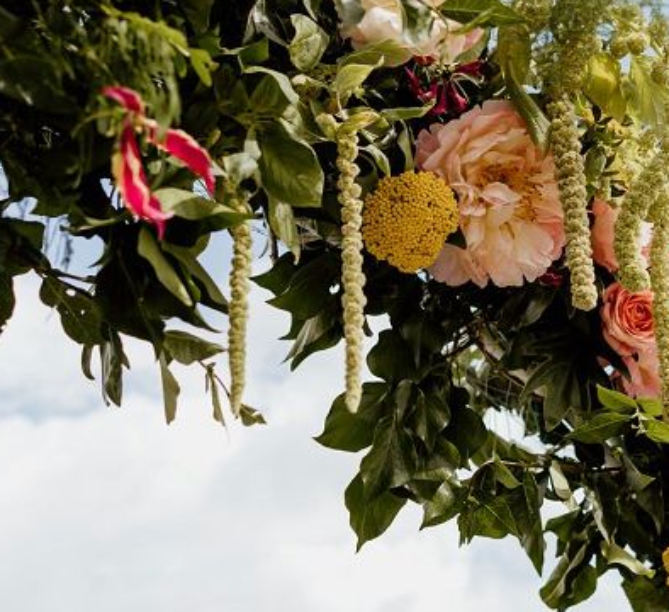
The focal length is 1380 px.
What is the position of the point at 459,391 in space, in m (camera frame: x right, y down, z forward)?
(0.15, 0.10, 1.64)

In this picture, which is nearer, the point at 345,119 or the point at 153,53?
the point at 153,53

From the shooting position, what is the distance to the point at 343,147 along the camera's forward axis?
132cm

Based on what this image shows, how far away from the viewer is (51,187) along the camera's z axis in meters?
1.24

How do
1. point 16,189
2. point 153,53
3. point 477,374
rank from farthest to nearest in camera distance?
1. point 477,374
2. point 16,189
3. point 153,53

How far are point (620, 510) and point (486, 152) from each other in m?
0.57

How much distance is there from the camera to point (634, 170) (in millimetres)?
1587

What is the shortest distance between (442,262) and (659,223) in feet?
0.82

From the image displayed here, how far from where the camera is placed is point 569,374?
65.7 inches

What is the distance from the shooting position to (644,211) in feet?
4.76

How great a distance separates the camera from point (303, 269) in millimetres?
1528

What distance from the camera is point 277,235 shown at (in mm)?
1285

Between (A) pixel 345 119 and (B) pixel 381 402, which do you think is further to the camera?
(B) pixel 381 402

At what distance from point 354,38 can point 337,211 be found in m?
0.18

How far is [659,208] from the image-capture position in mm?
1449

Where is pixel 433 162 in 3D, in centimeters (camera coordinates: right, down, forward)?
(11, -16, 150)

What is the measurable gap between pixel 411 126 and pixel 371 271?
17cm

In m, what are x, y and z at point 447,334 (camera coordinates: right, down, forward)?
(0.13, 0.03, 1.62)

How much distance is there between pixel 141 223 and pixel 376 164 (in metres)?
0.34

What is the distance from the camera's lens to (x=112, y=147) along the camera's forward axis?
1135mm

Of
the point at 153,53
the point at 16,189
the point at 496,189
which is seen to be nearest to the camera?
the point at 153,53

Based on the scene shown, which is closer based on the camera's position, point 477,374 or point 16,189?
point 16,189

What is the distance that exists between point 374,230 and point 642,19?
1.22 ft
